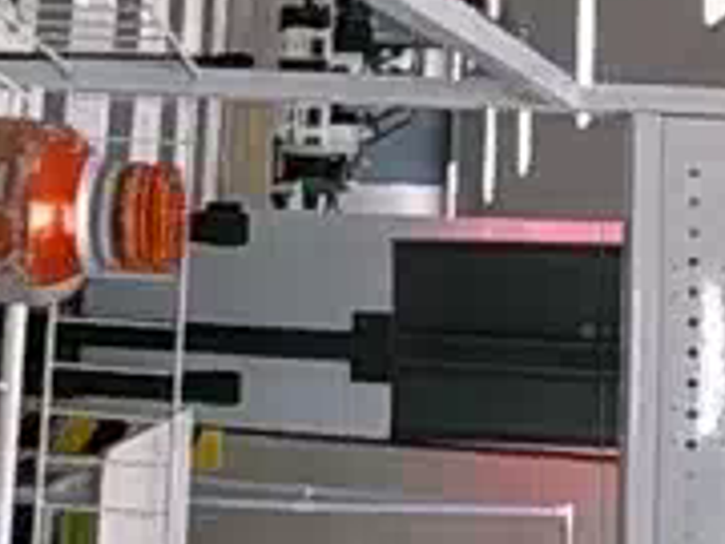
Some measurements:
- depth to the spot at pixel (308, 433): 2.1 m.
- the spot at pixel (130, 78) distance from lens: 0.5 m.
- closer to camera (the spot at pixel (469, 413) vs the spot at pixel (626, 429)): The spot at pixel (626, 429).
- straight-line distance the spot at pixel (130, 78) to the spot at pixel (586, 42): 5.6 m.
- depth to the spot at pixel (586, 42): 5.7 m.
